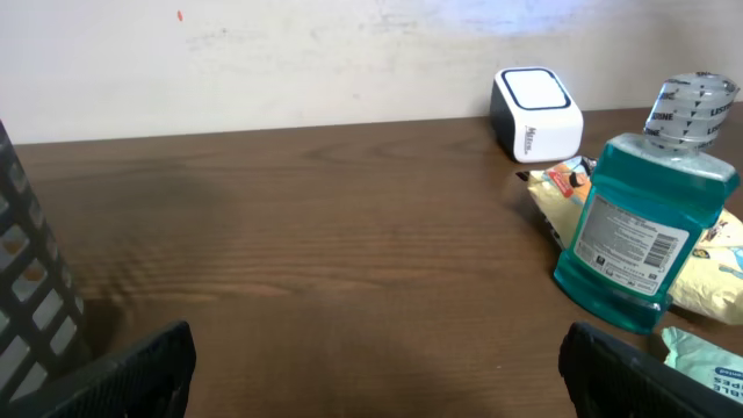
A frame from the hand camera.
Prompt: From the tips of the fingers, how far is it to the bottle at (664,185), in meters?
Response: 0.218

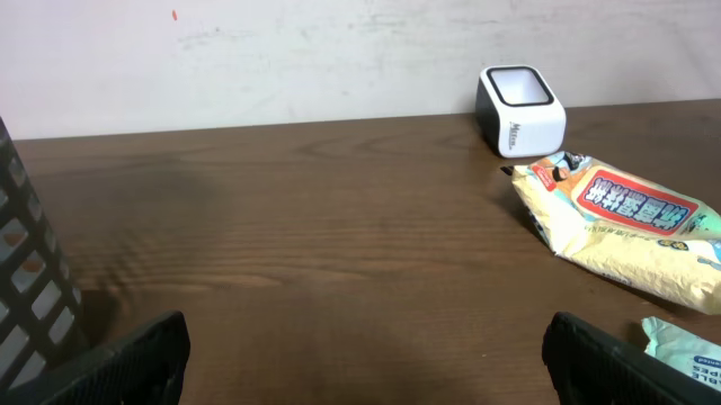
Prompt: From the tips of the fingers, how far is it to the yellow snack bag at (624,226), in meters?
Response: 0.319

